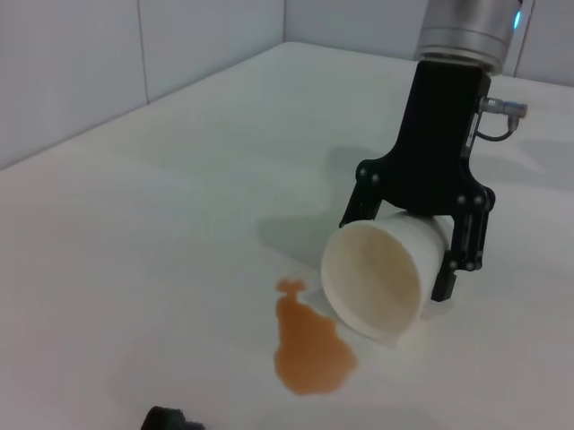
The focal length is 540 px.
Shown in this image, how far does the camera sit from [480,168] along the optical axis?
21.86 inches

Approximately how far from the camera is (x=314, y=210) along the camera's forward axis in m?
0.47

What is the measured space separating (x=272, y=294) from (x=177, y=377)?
0.09 meters

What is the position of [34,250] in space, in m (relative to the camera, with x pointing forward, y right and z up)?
(0.401, -0.179, -0.024)

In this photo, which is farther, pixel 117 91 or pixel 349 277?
pixel 117 91

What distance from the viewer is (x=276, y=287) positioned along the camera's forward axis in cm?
37.9

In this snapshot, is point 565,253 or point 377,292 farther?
point 565,253

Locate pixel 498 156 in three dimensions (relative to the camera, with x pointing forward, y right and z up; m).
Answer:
(0.583, 0.230, 0.065)

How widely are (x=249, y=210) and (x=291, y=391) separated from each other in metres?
0.19

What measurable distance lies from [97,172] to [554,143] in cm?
49.2

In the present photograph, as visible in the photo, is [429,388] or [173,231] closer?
[429,388]

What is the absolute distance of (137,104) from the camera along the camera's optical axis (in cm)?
64.2

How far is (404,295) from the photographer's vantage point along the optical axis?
32.5 cm

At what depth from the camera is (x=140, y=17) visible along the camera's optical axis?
1.993 ft

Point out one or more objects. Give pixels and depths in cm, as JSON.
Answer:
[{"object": "puddle", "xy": [309, 354], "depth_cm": 32.7}]

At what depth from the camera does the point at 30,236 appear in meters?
0.42

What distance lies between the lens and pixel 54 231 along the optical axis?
42.2 cm

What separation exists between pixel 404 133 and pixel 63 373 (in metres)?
0.24
